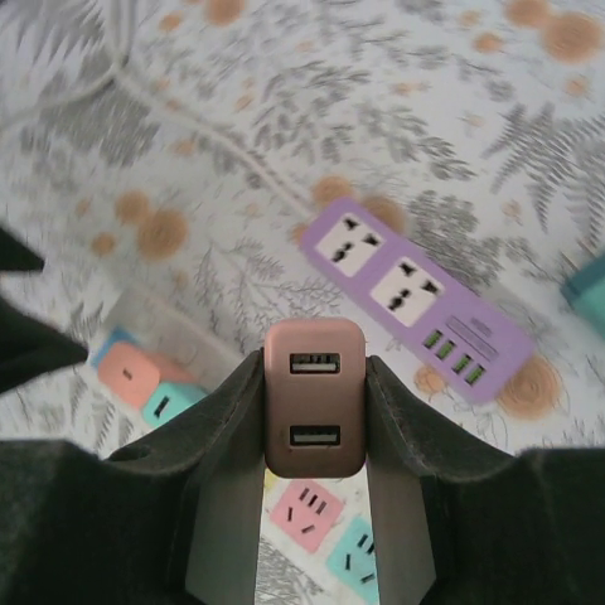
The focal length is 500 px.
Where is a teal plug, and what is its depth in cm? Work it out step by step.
Location: (173, 397)
Edges: (142, 416), (192, 384)
Span in pixels = sqrt((192 - 142)^2 + (416 - 384)^2) = 59 px
Actual span ≈ 3.3 cm
Depth = focal length * actual span / span in pixels = 500 * 3.3 / 59 = 28.0 cm
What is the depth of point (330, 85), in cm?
39.6
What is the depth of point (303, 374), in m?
0.125
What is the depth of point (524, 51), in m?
0.360
